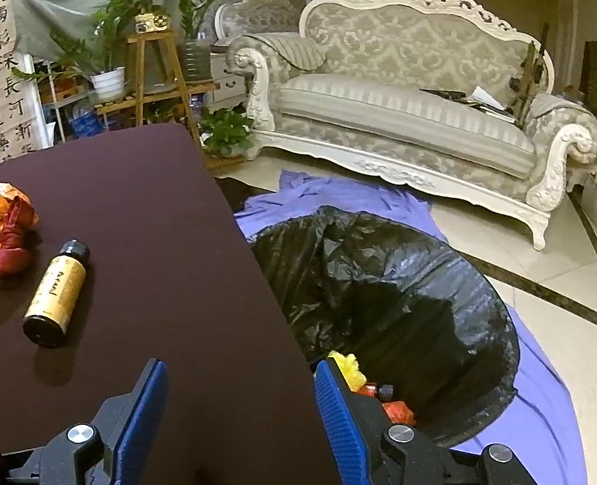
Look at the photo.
- So how much further back is the point at (274, 192) than the point at (419, 337), then (m)?
- 1.26 m.
- Say whether the point at (154, 176) is located less than 0.5 m from the camera that shot this.
- yep
- Report the depth value at the point at (382, 455). I need it in m.
- The depth is 0.07 m.
- What is the depth value of the point at (469, 356) (m)?
- Approximately 0.30 m.
- Could you estimate how far the point at (401, 385) is from the camera (m)?
- Maybe 0.35 m.
- Need depth of the point at (243, 217) from the camera. I need it in m.
- About 1.41 m.
- Determine the distance from the point at (382, 455) to the point at (419, 337). I need it in m.
- That's roughly 0.30 m.
